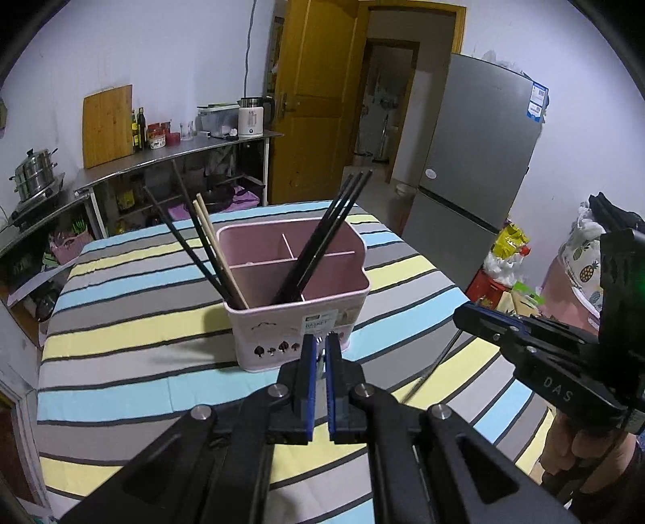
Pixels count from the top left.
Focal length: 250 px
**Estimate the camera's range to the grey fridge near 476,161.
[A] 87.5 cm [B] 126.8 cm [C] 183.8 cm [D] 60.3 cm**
A

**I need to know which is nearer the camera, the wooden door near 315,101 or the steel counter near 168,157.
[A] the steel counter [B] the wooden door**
A

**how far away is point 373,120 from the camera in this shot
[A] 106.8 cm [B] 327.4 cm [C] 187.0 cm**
B

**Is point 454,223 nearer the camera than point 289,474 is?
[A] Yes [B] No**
B

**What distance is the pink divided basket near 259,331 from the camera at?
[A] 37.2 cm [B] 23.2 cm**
B

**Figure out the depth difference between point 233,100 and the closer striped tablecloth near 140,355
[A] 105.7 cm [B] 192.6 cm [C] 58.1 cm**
A

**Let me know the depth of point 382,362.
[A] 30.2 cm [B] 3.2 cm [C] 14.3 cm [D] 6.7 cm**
A

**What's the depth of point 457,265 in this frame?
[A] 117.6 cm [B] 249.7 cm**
A

